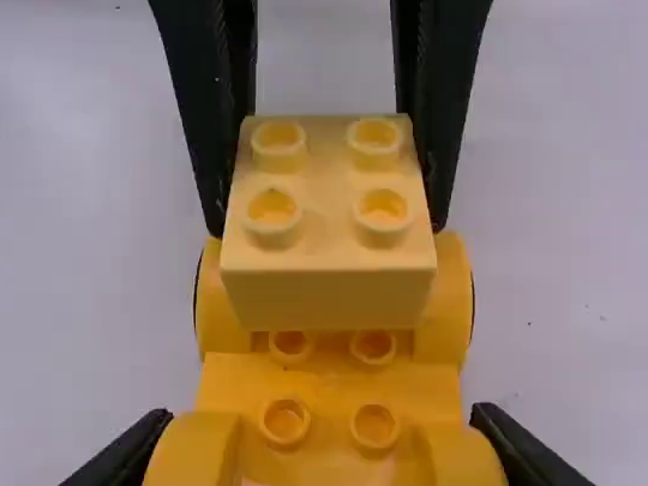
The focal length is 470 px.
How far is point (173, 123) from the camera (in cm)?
17.7
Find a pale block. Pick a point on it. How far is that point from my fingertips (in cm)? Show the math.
Where the fingertips would meet: at (326, 433), depth ~ 9.5 cm
Pale block: at (328, 197), depth ~ 7.7 cm
Ahead = object depth - fingertip depth = 7.7 - 9.5 = -1.8 cm
Right of the fingertips ~ 0.0 cm
Down from the fingertips ~ -4.5 cm
Straight-line distance = sqrt(ahead**2 + right**2 + down**2) = sqrt((-1.8)**2 + 0.0**2 + (-4.5)**2) = 4.8 cm
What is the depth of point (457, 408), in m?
0.09
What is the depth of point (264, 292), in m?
0.07
